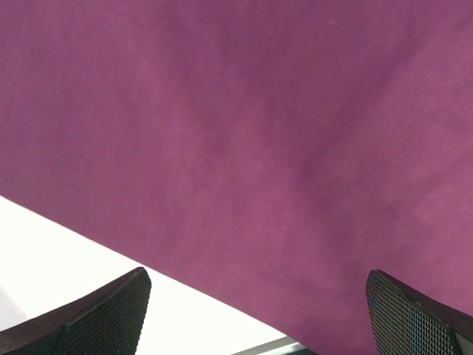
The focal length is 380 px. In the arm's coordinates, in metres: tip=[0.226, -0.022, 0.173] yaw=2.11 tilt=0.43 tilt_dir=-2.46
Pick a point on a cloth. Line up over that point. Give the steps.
Cloth: pixel (271, 143)
Going straight down, the gripper lands at: (273, 159)
Gap right in the picture ~ -0.001 m
Gap up in the picture ~ 0.011 m
Picture right, in the arm's axes = (cos(yaw), sin(yaw)) = (cos(2.11), sin(2.11)) = (-0.513, 0.858)
Picture up, in the arm's axes = (-sin(yaw), cos(yaw)) = (-0.858, -0.513)
Move = gap right * picture right + gap up * picture up = -0.001 * (-0.513, 0.858) + 0.011 * (-0.858, -0.513) = (-0.009, -0.007) m
New position = tip + move = (0.226, -0.022) + (-0.009, -0.007) = (0.217, -0.029) m
Distance to move = sqrt((-0.009)**2 + (-0.007)**2) = 0.011 m
Lined up already (within 0.02 m)? 0.011 < 0.02, so yes
